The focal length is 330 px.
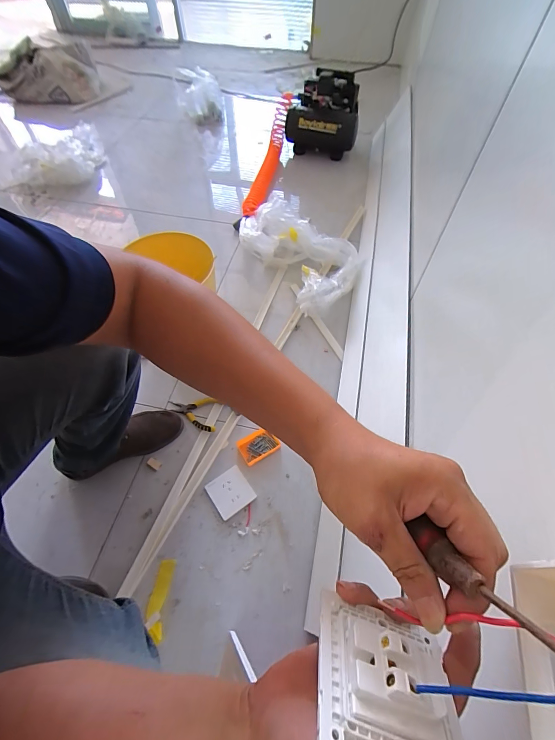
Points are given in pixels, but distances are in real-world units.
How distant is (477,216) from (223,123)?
3.991 ft

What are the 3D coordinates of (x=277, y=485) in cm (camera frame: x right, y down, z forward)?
(0.1, 26.1, 74.0)

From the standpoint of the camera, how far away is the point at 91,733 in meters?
0.224

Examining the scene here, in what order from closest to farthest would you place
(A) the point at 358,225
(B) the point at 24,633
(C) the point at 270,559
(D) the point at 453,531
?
(D) the point at 453,531 → (B) the point at 24,633 → (C) the point at 270,559 → (A) the point at 358,225

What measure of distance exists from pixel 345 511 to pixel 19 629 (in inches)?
14.49

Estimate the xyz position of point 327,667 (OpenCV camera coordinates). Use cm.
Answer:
(3.0, 17.4, 19.2)

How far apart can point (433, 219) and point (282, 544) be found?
42.39 inches

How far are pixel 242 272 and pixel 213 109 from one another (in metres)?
0.916

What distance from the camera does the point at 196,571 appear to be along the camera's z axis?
0.640 m

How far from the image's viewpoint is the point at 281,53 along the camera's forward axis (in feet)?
6.229

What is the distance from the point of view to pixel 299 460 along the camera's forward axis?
2.453 ft

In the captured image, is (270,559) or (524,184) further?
(524,184)

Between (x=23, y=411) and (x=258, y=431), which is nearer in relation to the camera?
(x=23, y=411)

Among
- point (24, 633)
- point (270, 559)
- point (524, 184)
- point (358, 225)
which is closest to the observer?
point (24, 633)

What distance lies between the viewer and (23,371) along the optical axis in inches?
15.29

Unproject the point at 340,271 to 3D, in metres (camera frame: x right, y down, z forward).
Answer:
(0.195, -0.304, 1.016)

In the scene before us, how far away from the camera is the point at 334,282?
0.991 metres

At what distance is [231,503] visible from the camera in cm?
70.3

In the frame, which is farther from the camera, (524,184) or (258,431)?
(524,184)

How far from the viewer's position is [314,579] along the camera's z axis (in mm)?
632

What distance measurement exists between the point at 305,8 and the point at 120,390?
2.188 meters

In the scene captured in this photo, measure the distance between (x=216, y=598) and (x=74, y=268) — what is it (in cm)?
63.3

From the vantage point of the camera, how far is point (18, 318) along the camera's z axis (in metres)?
0.218
